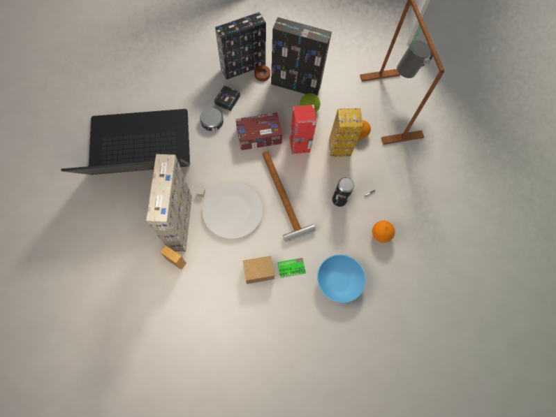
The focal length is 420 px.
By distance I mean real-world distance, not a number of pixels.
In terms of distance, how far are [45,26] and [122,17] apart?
0.311m

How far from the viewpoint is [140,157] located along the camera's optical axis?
4.894 ft

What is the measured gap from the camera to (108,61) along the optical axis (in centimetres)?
165.5

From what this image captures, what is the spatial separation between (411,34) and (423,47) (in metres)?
0.339

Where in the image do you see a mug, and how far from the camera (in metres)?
(413, 59), 1.393 metres

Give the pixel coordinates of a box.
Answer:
(227,98)

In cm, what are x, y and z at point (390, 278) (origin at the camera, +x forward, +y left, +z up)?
(137.5, -37.1, -23.0)

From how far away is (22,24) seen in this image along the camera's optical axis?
1708mm

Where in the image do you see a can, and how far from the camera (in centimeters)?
[211, 119], 153.3 centimeters

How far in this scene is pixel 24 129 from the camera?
153.0cm

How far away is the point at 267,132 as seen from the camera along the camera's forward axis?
1.484 meters

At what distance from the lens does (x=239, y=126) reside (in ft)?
4.887

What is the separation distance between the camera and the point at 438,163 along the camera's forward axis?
153.8cm

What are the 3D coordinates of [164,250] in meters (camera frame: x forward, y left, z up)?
(1.287, 0.350, -0.129)

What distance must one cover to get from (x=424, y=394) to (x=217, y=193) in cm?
91.3

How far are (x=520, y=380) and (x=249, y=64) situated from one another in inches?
55.94

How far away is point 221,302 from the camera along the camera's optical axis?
1.328 m

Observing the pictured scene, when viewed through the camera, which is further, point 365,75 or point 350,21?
point 350,21

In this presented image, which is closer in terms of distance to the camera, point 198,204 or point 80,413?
point 80,413

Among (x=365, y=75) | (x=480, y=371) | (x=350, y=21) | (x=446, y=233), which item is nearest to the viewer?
(x=480, y=371)
